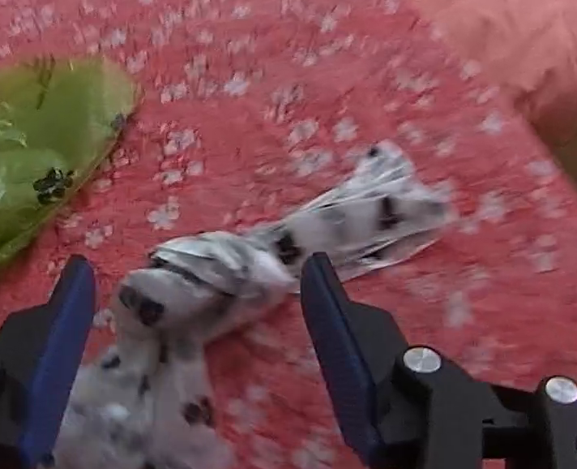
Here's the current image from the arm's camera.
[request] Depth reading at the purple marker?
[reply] not in frame
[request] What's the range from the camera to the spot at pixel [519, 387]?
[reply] 13.4 cm
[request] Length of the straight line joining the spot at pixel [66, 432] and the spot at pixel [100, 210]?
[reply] 8.2 cm
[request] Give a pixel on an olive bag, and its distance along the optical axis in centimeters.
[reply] [17, 176], 16.4 cm
